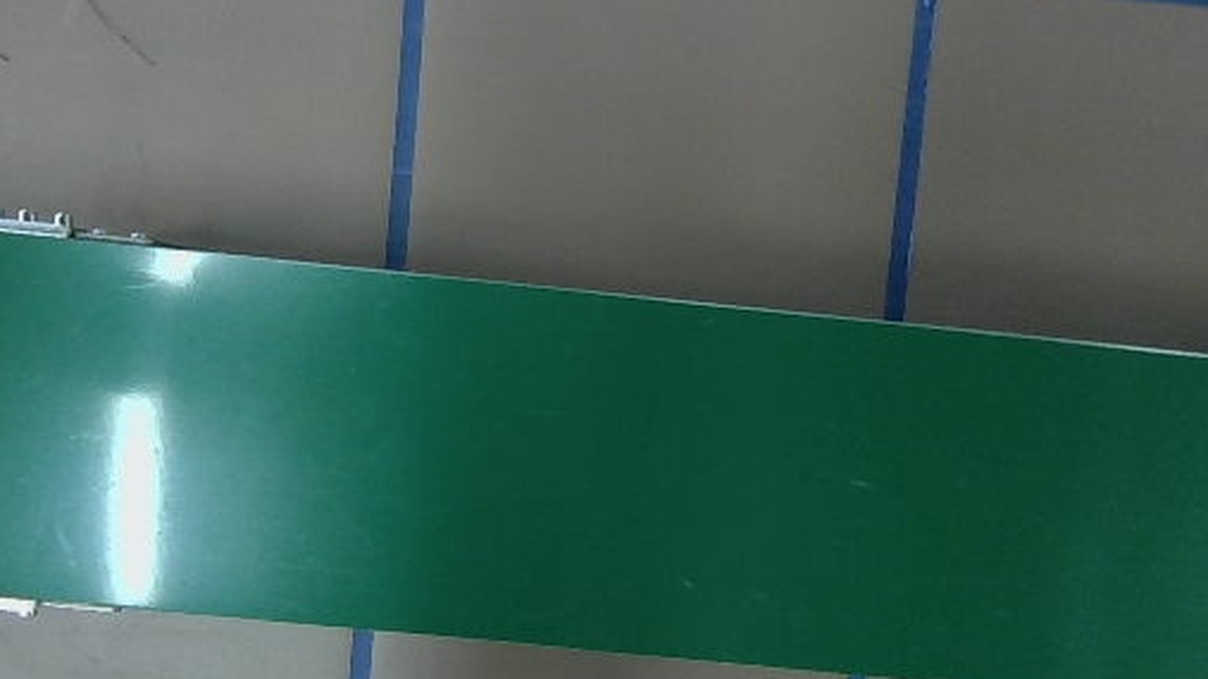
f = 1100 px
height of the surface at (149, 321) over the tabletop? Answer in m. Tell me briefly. The surface at (149, 321) is 0.071m above the tabletop.
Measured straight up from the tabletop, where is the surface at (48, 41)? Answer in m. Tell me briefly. The surface at (48, 41) is 0.000m above the tabletop.
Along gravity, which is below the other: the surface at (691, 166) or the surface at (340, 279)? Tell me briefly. The one that's lower is the surface at (691, 166).
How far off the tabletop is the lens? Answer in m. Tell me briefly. The lens's height over the tabletop is 0.524m.
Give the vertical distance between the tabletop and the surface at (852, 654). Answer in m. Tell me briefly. Relative to the tabletop, the height of the surface at (852, 654) is 0.073m.
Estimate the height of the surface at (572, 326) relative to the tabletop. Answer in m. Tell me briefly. Relative to the tabletop, the height of the surface at (572, 326) is 0.072m.
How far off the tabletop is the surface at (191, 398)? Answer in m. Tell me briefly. Measured up from the tabletop, the surface at (191, 398) is at 0.071m.
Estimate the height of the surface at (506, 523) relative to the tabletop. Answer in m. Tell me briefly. The surface at (506, 523) is 0.072m above the tabletop.
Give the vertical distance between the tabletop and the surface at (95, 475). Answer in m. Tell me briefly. Measured up from the tabletop, the surface at (95, 475) is at 0.071m.
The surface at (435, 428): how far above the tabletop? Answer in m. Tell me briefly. Relative to the tabletop, the height of the surface at (435, 428) is 0.072m.
